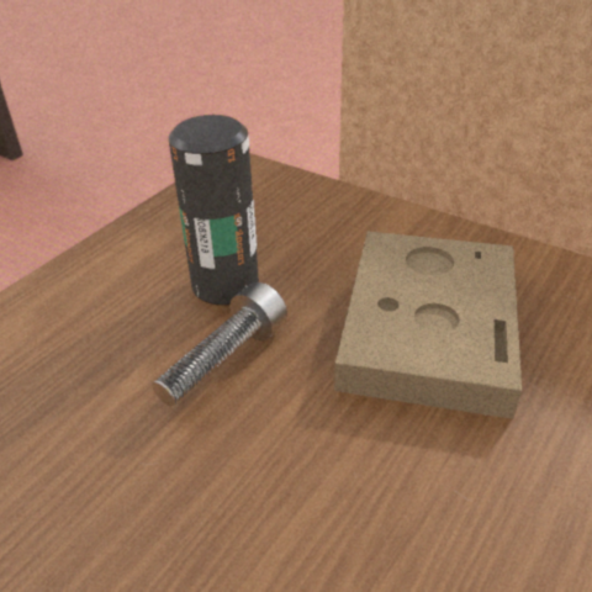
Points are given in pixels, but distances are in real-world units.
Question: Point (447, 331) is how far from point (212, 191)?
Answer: about 18 cm

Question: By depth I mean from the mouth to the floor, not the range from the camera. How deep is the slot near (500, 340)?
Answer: about 1 cm

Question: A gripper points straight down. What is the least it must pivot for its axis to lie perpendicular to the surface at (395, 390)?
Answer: about 90 degrees

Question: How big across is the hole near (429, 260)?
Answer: about 4 cm

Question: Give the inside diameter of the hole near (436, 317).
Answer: about 3 cm

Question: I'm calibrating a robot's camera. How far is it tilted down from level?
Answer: about 40 degrees

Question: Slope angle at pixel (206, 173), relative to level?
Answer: about 90 degrees

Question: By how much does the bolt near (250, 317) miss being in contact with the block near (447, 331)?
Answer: about 4 cm

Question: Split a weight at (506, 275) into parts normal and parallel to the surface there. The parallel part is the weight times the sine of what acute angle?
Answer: about 0 degrees

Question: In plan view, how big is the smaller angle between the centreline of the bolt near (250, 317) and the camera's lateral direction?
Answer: about 54 degrees

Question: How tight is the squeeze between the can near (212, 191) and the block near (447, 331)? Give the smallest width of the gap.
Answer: about 8 cm

